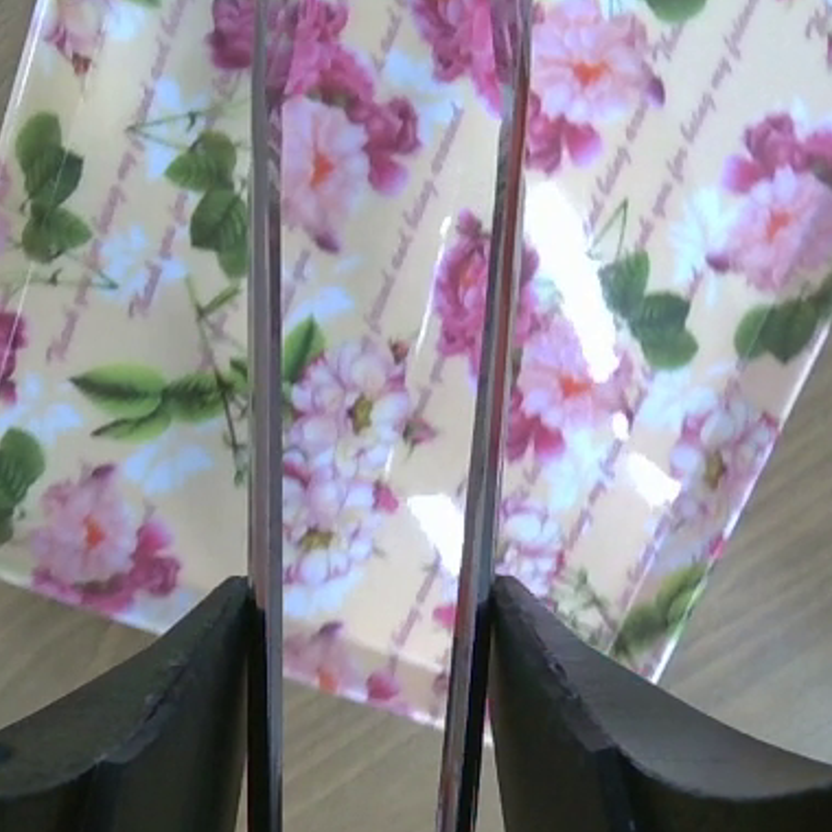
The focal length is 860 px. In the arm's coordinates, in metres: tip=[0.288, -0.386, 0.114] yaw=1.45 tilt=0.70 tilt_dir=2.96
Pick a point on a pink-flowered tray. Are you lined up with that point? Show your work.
Pink-flowered tray: at (734, 110)
Spot straight below the gripper: (358, 495)
Offset right in the picture ≈ 0.100 m
Offset up in the picture ≈ 0.102 m
Picture right, in the arm's axes = (cos(yaw), sin(yaw)) = (cos(1.45), sin(1.45)) = (0.121, 0.993)
Picture up, in the arm's axes = (-sin(yaw), cos(yaw)) = (-0.993, 0.121)
Move = offset right * picture right + offset up * picture up = 0.100 * (0.121, 0.993) + 0.102 * (-0.993, 0.121) = (-0.089, 0.112) m
Target = tip + move = (0.288, -0.386) + (-0.089, 0.112) = (0.199, -0.274) m
Distance to move = sqrt((-0.089)^2 + 0.112^2) = 0.143 m
Lined up (within 0.02 m)? 0.143 >= 0.02, so no
